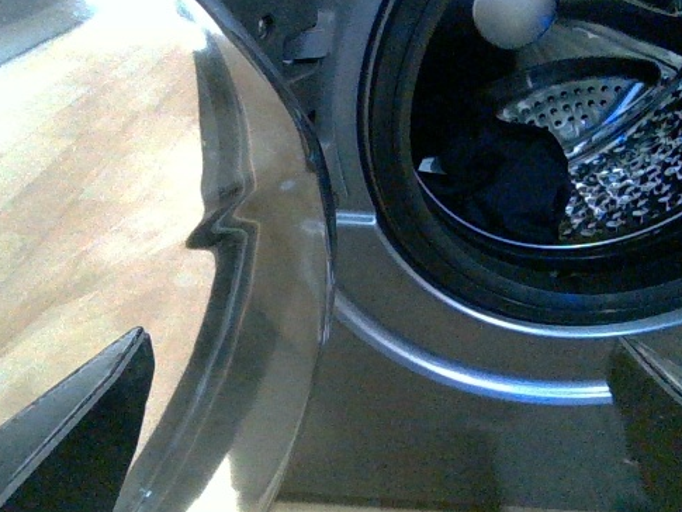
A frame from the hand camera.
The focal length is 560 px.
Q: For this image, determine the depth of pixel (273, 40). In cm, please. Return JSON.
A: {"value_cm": 26.4}
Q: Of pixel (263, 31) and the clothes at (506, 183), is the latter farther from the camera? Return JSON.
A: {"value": true}
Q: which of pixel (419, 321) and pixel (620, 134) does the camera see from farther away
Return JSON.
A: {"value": "pixel (620, 134)"}
